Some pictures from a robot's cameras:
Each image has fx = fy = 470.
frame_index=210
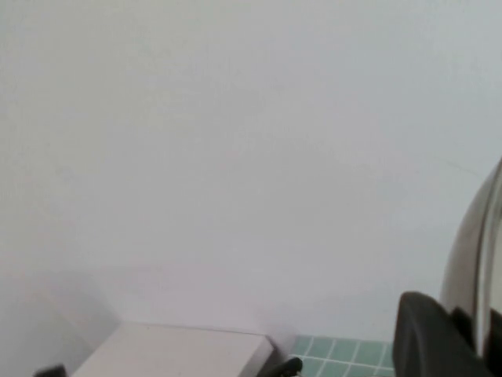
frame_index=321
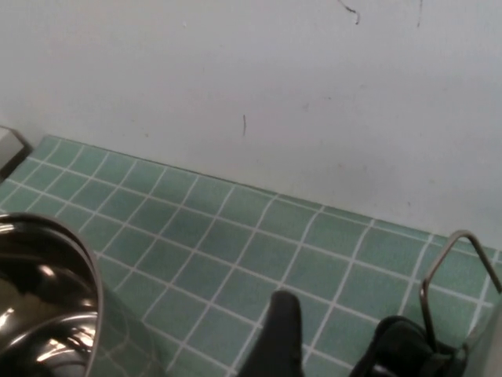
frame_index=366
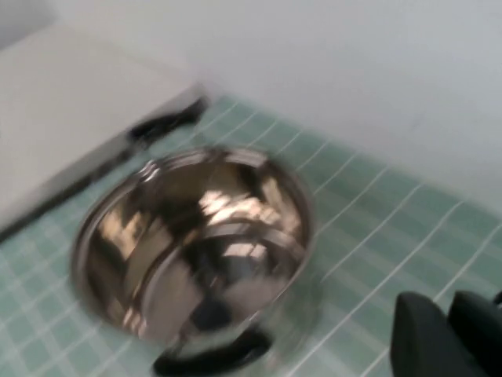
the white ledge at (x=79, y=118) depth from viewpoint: 876 mm
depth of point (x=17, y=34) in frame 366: 1303 mm
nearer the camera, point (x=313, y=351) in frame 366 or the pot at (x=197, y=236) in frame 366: Point (x=313, y=351) in frame 366
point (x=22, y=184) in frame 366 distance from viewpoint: 771 mm
